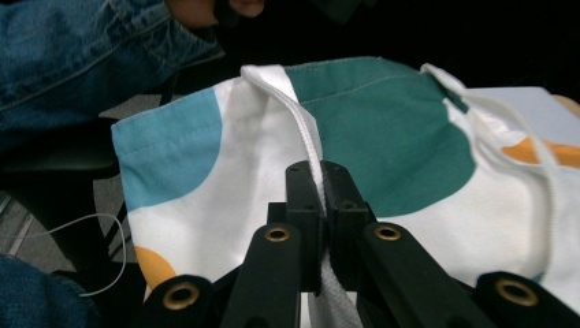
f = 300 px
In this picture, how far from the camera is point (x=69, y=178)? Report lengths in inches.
11.8 inches

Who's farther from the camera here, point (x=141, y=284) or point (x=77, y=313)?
Point (x=141, y=284)

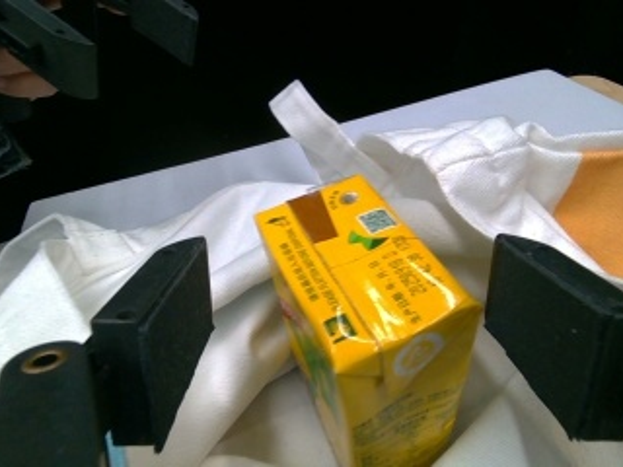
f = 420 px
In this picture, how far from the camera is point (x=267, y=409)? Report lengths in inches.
7.8 inches

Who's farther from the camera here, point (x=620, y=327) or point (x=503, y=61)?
Point (x=503, y=61)

